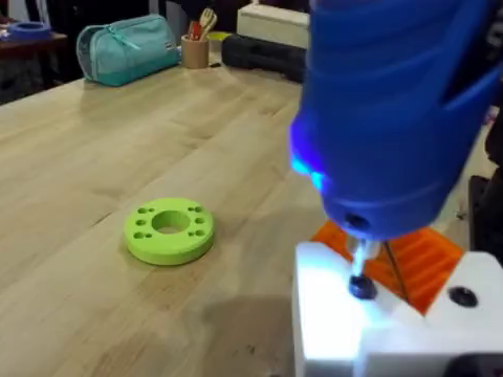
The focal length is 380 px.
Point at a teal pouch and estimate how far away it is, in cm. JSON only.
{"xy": [127, 48], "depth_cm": 72.0}
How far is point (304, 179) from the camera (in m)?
0.525
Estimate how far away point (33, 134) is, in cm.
53.7
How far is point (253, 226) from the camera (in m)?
0.430
